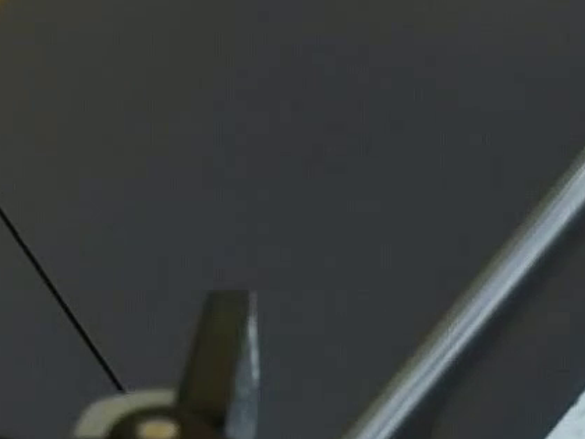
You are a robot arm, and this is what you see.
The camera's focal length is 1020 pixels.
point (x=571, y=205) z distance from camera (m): 0.335
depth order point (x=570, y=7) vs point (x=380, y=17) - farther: point (x=380, y=17)
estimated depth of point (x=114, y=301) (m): 0.527
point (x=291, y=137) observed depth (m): 0.516
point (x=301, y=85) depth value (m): 0.541
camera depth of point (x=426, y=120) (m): 0.455
